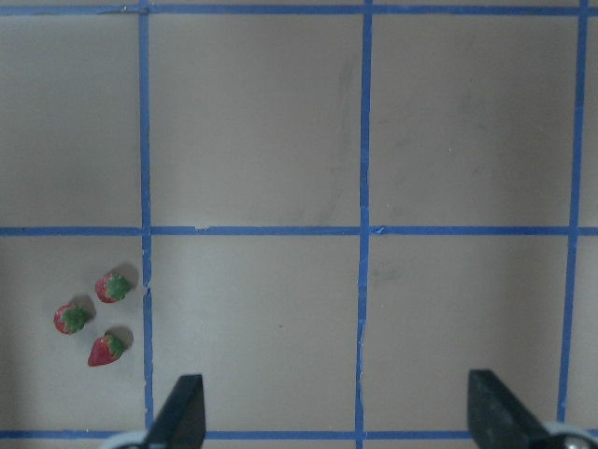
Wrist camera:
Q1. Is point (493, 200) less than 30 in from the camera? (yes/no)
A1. Yes.

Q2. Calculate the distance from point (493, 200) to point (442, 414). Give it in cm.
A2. About 25.5 cm.

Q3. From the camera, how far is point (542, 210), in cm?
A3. About 48.8 cm.

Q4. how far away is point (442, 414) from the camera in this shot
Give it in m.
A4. About 0.506 m.

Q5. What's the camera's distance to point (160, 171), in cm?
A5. About 48.0 cm.

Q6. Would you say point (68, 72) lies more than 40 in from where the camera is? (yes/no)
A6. No.

